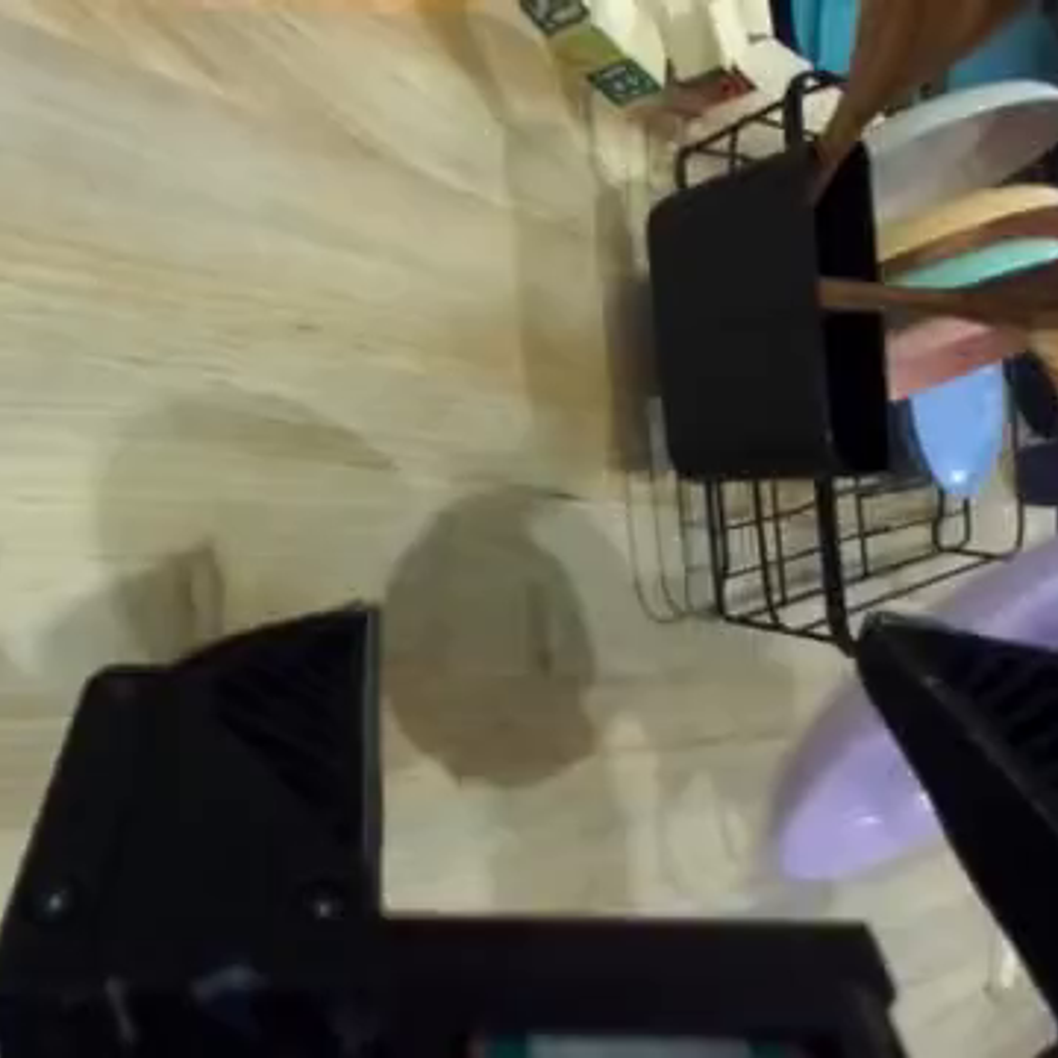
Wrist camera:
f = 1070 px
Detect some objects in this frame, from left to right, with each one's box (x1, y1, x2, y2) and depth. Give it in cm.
1. black wire dish rack: [629, 73, 1026, 652]; 69.2 cm
2. black utensil holder: [647, 144, 890, 479]; 49.6 cm

